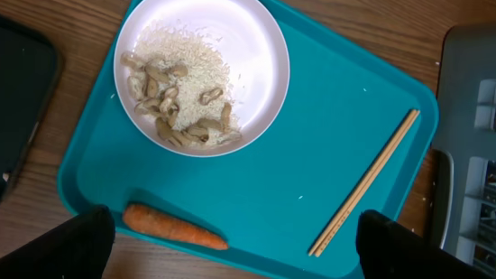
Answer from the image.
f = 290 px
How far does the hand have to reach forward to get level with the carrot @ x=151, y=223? Estimated 0.16 meters.
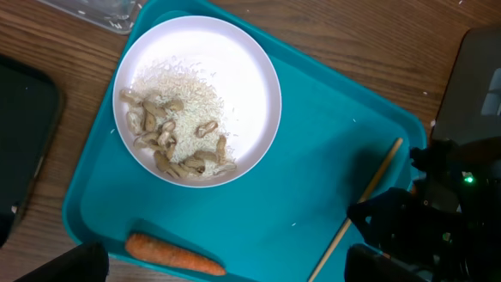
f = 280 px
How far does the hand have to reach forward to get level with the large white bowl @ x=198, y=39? Estimated 0.26 meters.
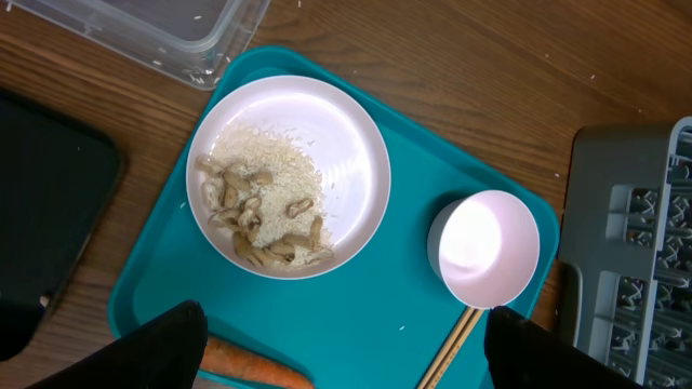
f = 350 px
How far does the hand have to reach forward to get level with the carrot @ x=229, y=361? Estimated 0.14 meters.
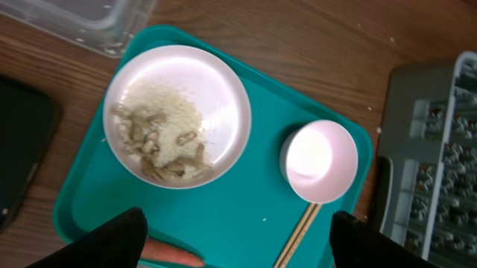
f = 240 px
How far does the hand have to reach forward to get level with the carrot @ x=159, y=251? Estimated 0.14 meters.
